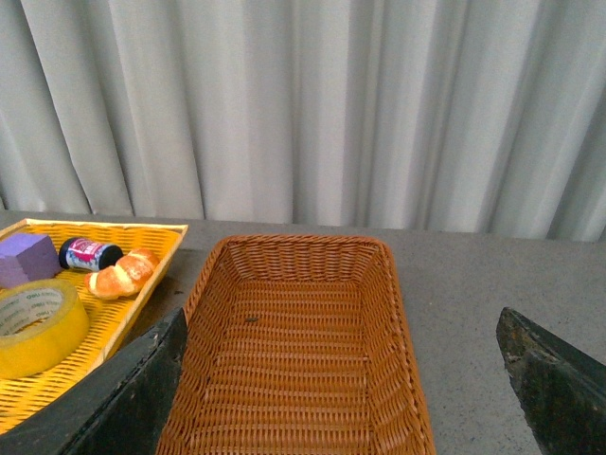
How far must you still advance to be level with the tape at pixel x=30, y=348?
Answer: About 0.205 metres
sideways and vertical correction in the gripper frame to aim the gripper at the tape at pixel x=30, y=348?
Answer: Left by 0.298 metres, down by 0.236 metres
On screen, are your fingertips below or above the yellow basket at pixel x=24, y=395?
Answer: Above
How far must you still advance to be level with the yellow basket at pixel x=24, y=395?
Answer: About 0.175 metres
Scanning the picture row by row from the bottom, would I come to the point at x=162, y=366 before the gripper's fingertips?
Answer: Yes
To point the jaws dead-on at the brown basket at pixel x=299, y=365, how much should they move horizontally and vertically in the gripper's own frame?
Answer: Left by 0.013 metres, down by 0.265 metres
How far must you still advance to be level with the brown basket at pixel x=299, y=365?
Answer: About 0.210 metres
